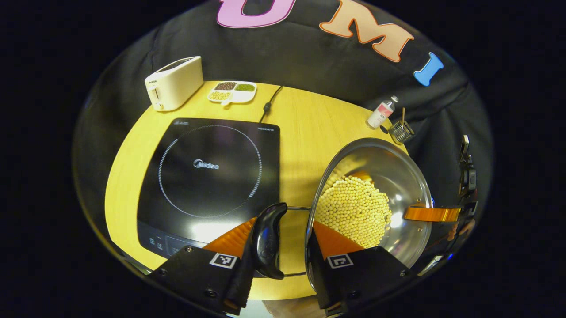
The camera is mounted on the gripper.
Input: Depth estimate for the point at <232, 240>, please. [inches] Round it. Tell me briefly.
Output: From where the picture was taken, the point at <232, 240> is about 4 inches away.
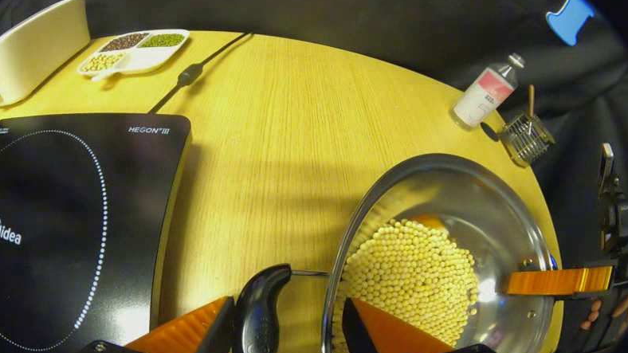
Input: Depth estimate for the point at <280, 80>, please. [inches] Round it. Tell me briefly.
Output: From where the picture was taken, the point at <280, 80> is about 12 inches away.
